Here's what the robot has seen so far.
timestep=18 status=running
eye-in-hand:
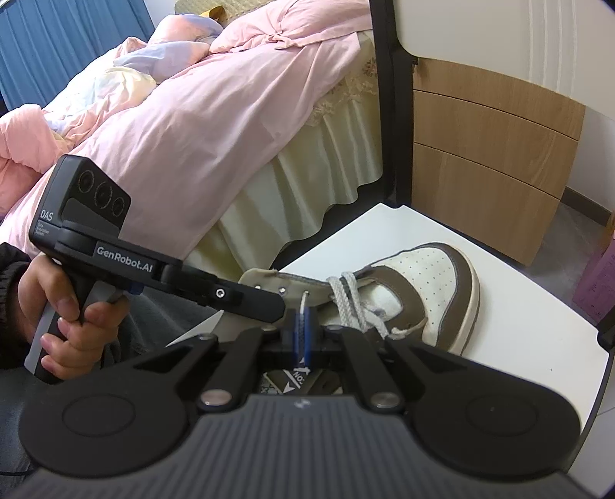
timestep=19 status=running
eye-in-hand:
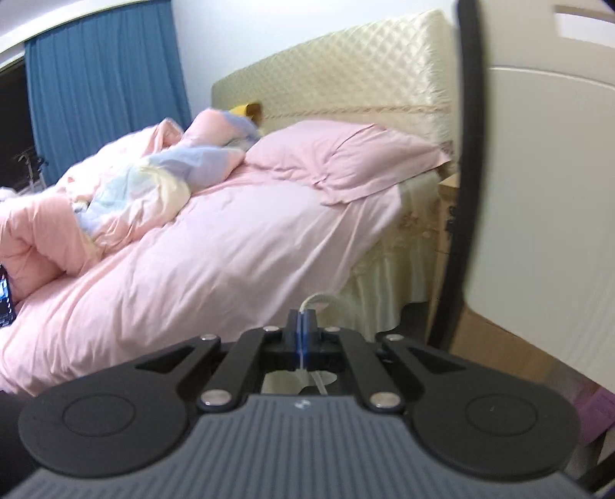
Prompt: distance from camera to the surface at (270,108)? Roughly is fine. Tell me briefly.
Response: About 55 in from the camera.

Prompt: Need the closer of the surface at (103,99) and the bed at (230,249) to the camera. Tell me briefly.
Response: Closer: the bed at (230,249)

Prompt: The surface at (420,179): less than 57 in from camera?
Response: Yep.

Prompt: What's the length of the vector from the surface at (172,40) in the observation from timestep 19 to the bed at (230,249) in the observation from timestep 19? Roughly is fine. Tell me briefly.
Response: 123 in or so.

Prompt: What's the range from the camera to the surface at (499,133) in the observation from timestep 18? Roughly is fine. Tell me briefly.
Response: About 17 in from the camera.

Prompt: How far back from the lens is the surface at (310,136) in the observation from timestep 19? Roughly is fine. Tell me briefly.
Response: Maybe 30 in.

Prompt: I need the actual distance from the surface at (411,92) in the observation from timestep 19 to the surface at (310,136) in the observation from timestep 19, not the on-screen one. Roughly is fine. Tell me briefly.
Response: 15 in

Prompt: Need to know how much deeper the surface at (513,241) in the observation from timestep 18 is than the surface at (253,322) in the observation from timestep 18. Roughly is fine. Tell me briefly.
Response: Around 16 in, I think.

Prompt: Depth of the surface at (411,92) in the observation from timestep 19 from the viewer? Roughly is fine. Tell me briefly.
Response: Approximately 30 in.

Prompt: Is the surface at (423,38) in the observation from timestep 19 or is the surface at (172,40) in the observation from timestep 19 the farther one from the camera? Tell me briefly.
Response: Farther: the surface at (172,40) in the observation from timestep 19

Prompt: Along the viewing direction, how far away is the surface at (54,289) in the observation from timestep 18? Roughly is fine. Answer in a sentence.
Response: The depth is 5 in.

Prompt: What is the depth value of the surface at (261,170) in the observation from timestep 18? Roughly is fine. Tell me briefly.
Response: Approximately 21 in.

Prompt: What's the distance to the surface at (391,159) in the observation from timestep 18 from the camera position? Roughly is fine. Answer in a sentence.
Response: The surface at (391,159) in the observation from timestep 18 sits about 12 in away.

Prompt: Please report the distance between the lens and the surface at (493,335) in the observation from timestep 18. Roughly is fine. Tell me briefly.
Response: 8 in, roughly.

